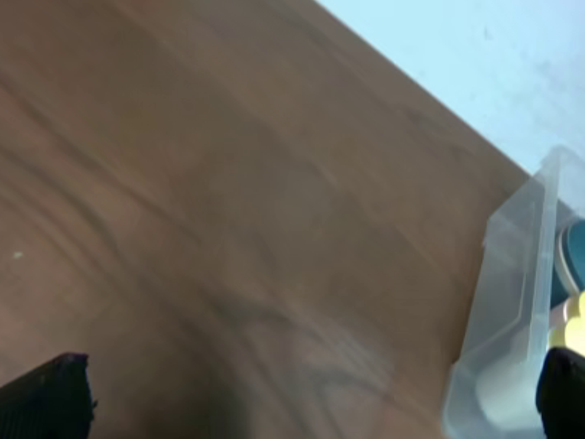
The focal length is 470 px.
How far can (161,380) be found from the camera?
35.0 centimetres

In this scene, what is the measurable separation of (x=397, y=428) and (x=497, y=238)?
0.29 m

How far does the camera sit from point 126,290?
0.38 metres

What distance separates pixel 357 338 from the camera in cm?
44.7

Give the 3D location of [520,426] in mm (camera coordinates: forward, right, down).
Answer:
(384, 189, 172)

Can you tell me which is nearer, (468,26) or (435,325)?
(435,325)

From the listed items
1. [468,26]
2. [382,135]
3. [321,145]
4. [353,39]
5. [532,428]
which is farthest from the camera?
[353,39]

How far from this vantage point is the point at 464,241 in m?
0.60

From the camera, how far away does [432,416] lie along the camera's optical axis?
0.43 metres

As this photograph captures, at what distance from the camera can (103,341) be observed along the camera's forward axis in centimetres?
34.7

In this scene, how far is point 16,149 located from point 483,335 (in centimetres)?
46.6

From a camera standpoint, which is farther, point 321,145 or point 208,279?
point 321,145

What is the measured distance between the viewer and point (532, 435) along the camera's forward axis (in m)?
0.38

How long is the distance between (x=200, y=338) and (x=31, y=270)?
0.447 ft

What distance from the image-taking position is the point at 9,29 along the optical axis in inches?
18.55

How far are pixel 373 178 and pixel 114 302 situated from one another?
0.35 meters

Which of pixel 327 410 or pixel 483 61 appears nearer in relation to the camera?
pixel 327 410

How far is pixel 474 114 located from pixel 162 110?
0.54 meters

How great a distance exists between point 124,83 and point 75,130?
0.299 feet

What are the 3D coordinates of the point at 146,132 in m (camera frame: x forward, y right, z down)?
(0.475, -0.147, -0.088)

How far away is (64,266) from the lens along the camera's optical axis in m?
0.36

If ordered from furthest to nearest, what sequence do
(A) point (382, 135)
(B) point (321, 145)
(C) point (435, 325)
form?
(A) point (382, 135) > (B) point (321, 145) > (C) point (435, 325)

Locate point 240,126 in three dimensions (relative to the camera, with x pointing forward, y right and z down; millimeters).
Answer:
(541, -60, -108)
